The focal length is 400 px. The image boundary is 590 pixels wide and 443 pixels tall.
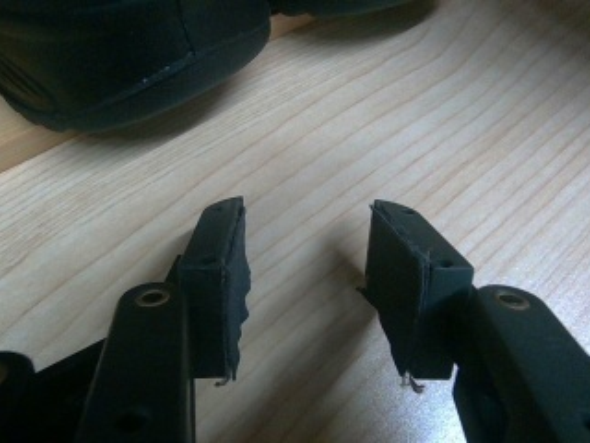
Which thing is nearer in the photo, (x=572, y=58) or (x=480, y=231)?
(x=480, y=231)

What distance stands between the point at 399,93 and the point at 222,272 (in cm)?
10.5

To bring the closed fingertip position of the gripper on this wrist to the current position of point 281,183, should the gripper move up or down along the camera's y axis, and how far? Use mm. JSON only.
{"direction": "up", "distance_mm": 19}

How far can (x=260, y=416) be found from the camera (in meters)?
0.094

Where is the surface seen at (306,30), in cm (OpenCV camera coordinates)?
(0.4, -7.4, 15.5)

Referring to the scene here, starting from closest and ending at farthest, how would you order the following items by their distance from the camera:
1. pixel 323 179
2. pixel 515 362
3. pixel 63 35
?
pixel 515 362, pixel 63 35, pixel 323 179

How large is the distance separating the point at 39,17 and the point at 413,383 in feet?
0.388

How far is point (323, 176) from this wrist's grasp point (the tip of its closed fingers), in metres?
0.025

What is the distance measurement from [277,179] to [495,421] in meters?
0.083

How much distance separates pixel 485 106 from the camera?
145 mm

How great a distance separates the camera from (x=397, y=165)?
13.0 centimetres

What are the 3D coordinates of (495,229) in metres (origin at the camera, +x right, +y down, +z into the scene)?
(0.060, 0.002, 0.123)

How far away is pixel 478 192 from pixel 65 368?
0.393 ft

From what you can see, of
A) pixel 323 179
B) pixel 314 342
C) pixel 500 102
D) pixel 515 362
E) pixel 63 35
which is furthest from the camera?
pixel 500 102

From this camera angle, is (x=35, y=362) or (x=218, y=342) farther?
(x=35, y=362)

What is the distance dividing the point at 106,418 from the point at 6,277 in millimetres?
78

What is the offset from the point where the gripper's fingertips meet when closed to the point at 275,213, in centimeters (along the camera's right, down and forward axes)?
(-0.9, -1.0, 0.5)

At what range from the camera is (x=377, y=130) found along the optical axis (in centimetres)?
13.6

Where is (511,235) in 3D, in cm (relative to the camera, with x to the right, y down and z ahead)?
(6.4, 0.4, 12.3)

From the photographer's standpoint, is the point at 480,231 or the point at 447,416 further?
the point at 480,231

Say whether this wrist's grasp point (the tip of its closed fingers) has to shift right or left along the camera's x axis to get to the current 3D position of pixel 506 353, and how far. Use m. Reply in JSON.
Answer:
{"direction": "right", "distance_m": 0.028}

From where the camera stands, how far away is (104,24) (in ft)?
0.271

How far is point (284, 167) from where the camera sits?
4.96 inches

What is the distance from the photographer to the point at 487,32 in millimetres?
164

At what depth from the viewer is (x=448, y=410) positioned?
99 millimetres

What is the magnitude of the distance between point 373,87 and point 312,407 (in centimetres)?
10.7

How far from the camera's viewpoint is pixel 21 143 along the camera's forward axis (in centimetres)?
11.4
